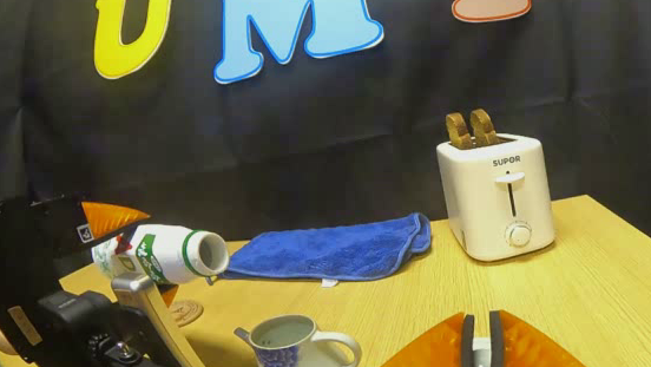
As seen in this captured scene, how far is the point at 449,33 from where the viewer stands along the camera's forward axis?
65.4cm

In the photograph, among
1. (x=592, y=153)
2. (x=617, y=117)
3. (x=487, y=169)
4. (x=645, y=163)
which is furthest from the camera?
(x=592, y=153)

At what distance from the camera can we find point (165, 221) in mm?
920

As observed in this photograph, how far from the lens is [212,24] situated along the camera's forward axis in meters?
0.780

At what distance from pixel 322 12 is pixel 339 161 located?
1.137ft

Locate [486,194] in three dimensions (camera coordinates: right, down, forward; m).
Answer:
(0.202, 0.017, 0.445)

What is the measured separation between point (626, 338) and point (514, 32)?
0.658m

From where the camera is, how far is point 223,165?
2.757 ft

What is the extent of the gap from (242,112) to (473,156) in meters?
0.530

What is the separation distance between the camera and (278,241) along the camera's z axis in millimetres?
715

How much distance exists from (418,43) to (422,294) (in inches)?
20.71

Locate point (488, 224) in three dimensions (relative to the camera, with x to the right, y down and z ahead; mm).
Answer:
(208, 64, 453)

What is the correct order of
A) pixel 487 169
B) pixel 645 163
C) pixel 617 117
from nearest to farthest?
pixel 487 169 < pixel 645 163 < pixel 617 117

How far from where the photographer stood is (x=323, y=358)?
0.917 ft

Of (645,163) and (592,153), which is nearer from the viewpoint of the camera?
(645,163)

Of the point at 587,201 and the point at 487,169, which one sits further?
the point at 587,201

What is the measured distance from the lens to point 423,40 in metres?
0.670

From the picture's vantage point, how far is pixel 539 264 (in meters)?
0.413

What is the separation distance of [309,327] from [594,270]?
326 mm

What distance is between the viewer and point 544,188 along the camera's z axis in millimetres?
435

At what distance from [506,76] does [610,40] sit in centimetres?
23.1

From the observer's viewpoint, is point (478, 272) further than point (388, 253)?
No

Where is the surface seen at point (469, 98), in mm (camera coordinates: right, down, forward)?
(275, -188, 674)
